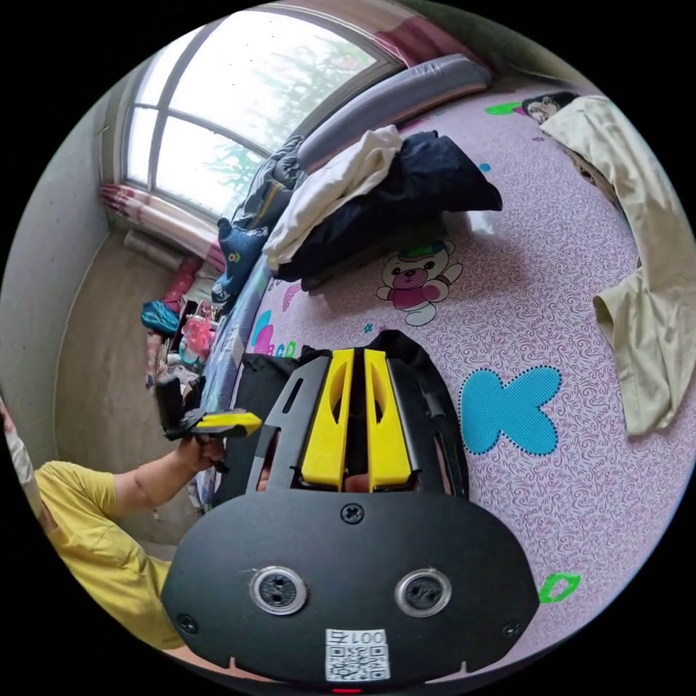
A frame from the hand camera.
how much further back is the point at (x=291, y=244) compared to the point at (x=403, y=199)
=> 160 mm
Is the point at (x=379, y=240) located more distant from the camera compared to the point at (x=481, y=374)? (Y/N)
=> Y
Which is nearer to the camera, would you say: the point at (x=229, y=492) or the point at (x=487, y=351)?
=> the point at (x=487, y=351)
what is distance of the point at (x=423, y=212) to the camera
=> 184 mm
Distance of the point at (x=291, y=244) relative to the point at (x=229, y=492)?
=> 705 mm
